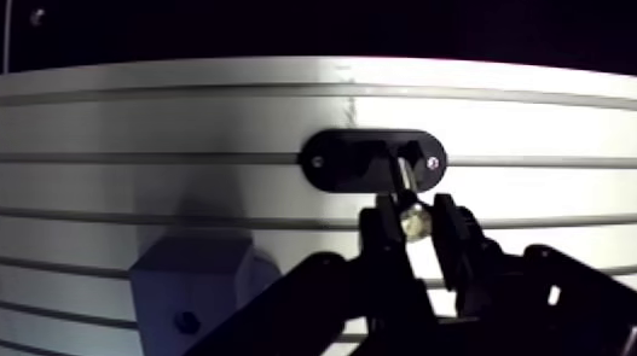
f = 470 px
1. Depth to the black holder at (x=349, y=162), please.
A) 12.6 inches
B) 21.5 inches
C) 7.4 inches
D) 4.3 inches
A
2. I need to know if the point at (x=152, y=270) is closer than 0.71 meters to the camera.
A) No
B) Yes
B
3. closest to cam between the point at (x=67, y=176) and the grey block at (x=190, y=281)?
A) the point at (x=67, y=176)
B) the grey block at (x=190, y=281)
B
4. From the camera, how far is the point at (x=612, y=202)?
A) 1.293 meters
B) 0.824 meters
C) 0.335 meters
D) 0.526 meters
C
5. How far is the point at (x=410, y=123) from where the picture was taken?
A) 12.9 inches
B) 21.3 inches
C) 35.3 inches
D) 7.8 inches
A
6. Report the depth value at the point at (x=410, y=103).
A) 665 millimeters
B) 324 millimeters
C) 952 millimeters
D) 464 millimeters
B
